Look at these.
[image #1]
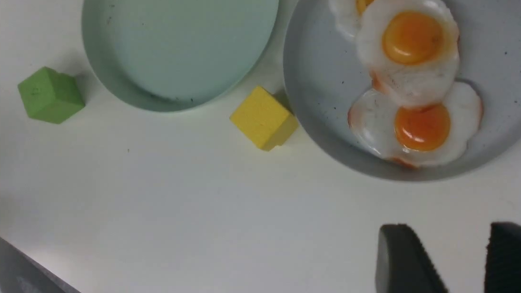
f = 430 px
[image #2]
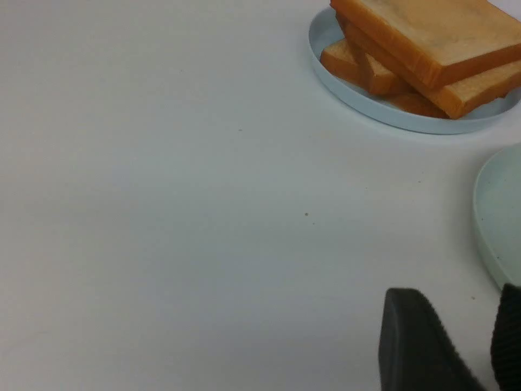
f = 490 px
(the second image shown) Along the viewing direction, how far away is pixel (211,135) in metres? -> About 0.326 meters.
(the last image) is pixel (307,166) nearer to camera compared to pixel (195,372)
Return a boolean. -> False
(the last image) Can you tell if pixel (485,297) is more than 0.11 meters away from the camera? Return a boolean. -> True
